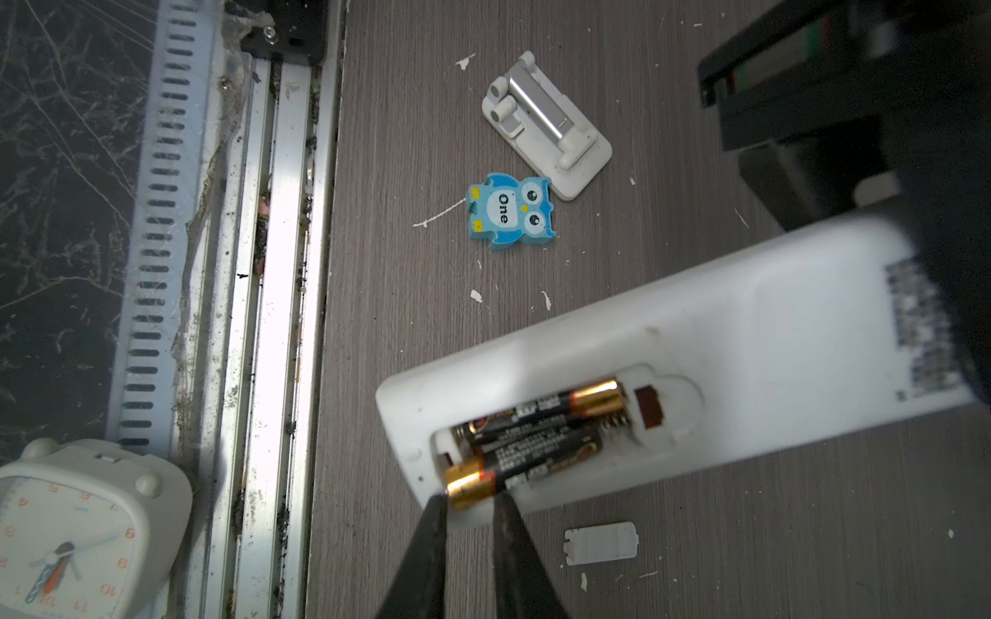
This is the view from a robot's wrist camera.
Question: Say the move that gets the fingers lined up with the remote control near 724,343. [cm]
Answer: Right 6.0 cm, up 4.5 cm.

Question: Sideways adjustment for the loose battery near 525,455? [cm]
Answer: Right 1.5 cm.

Question: How far is the battery cover near 600,542 beyond where the jaws currently end, along the gripper axis? [cm]
Answer: 11.0 cm.

Question: Is the gripper currently to the right of the seated battery near 558,404, so that it must move left?
Answer: No.

Question: gripper to the battery cover near 600,542: go left or go right?
Answer: Right.

Question: distance from camera to the loose battery near 525,455? [cm]
Answer: 9.2 cm.

Question: How far should I advance the hand so its fingertips are level with the remote control near 724,343? [cm]
Answer: 0.7 cm.

